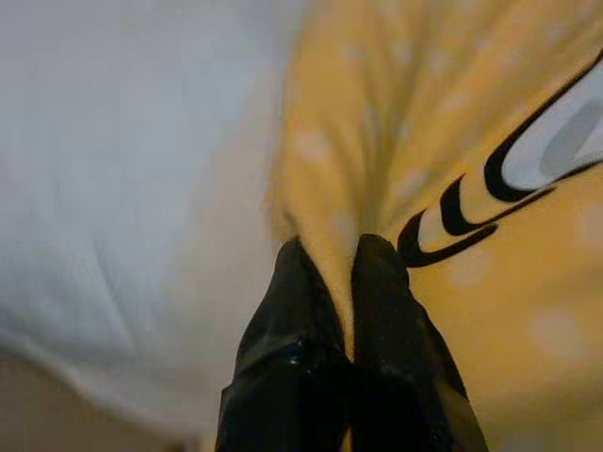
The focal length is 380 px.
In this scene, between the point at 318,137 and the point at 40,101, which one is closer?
the point at 318,137

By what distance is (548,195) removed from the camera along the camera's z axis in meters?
0.106

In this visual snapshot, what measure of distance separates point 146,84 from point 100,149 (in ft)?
0.234

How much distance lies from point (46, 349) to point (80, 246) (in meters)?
0.095

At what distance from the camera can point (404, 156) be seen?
0.406ft

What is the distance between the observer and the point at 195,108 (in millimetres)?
281

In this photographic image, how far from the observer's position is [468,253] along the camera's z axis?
0.342ft

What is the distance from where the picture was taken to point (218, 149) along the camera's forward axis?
0.254 meters

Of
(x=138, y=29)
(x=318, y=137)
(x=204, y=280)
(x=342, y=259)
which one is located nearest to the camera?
(x=342, y=259)

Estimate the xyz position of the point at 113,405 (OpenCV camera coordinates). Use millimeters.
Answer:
(-137, 132, 270)

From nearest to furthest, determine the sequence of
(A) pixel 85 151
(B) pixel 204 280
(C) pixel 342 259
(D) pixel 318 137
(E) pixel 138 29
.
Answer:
1. (C) pixel 342 259
2. (D) pixel 318 137
3. (B) pixel 204 280
4. (A) pixel 85 151
5. (E) pixel 138 29

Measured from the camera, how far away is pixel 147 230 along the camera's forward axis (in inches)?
9.25

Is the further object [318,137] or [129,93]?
[129,93]

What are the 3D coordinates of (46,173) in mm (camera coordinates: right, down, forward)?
(-189, -36, 275)

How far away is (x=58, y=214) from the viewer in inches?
10.11

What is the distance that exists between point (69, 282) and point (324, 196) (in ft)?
0.748

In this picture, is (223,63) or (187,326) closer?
(187,326)

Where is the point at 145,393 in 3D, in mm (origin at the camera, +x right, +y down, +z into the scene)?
(-106, 114, 250)

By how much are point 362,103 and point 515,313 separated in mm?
70

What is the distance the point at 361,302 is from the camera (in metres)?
0.069

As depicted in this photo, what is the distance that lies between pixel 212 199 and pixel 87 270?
93 mm

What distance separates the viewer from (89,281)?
238mm

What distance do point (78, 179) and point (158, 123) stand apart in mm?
68
